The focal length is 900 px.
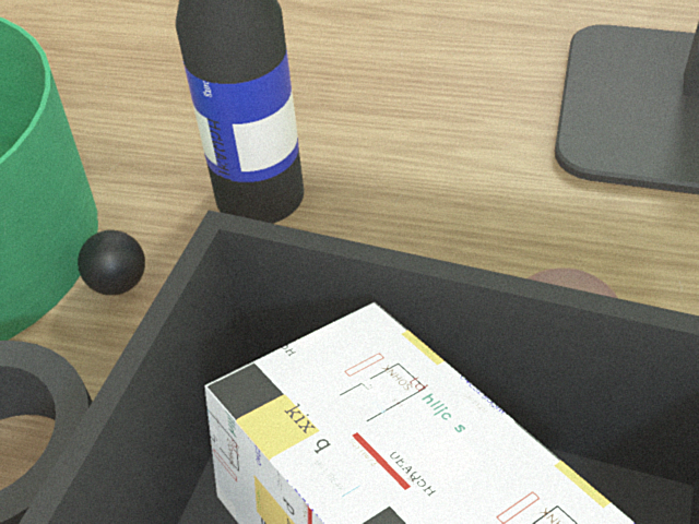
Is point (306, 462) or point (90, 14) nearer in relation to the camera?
point (306, 462)

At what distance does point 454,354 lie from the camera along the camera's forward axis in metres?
0.434

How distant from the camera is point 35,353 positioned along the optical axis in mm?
470

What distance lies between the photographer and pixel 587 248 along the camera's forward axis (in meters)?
0.561

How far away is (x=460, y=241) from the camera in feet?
1.870

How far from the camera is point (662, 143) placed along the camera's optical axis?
60.5 cm

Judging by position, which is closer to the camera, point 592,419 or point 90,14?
point 592,419

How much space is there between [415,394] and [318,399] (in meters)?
0.039

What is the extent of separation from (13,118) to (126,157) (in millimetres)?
79

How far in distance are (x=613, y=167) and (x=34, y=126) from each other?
1.178ft

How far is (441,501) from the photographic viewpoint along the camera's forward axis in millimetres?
321

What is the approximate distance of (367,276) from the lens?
0.412 m

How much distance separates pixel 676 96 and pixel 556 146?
0.102 meters

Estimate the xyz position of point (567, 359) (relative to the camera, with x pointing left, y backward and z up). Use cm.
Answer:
(-9.9, -40.9, -4.4)

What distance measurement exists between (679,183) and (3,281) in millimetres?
418

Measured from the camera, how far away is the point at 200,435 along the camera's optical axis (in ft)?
1.493

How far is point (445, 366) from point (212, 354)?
0.130 meters

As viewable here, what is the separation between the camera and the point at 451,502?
1.052 feet

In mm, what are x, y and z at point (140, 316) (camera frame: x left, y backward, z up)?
(126, -544, -33)

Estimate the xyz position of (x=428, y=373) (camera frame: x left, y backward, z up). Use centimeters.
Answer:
(-3.2, -37.1, -4.6)

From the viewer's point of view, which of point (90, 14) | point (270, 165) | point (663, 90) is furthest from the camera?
point (90, 14)

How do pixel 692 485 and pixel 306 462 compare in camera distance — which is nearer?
pixel 306 462

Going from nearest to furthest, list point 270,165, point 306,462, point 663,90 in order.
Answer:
point 306,462 < point 270,165 < point 663,90
